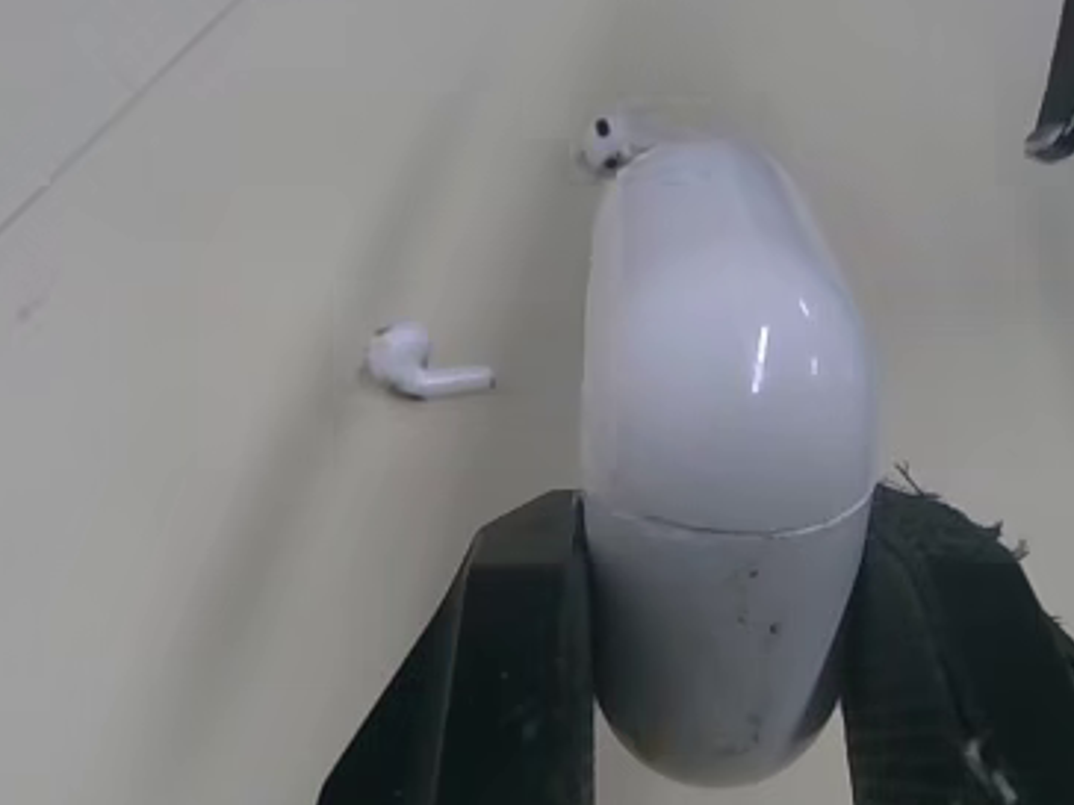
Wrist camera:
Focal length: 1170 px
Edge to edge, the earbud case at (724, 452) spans 2.0 centimeters.
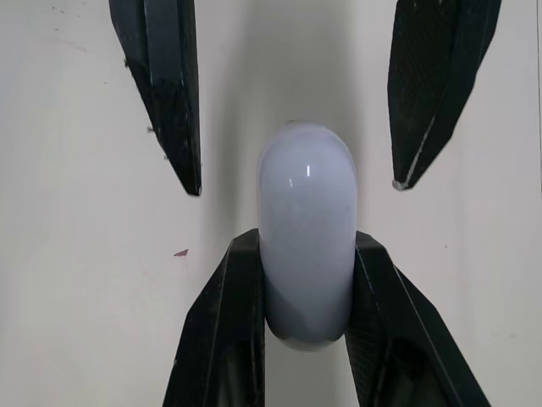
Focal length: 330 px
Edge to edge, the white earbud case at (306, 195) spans 2.0 centimeters.
